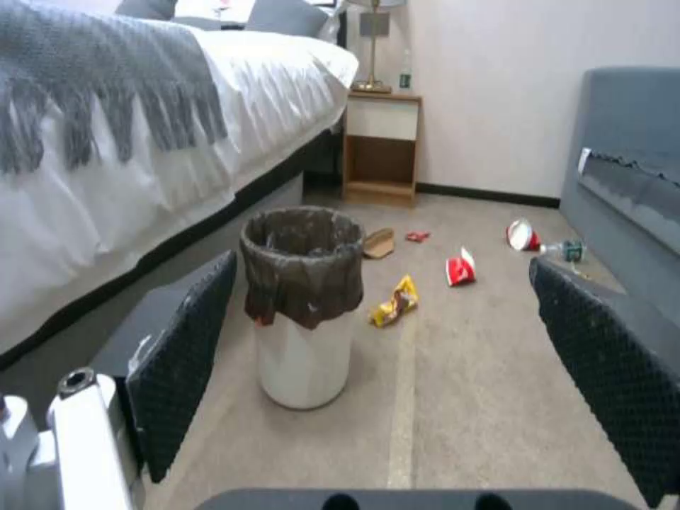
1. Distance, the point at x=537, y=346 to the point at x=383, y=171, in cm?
About 126 cm.
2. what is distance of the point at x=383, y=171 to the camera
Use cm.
Roughly 199 cm from the viewpoint.
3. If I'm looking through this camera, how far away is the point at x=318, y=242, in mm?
About 792 mm.
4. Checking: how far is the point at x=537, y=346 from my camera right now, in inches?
Its depth is about 35 in.
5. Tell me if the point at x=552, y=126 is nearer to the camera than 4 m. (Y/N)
Y
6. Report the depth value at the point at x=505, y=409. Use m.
Maybe 0.70 m.
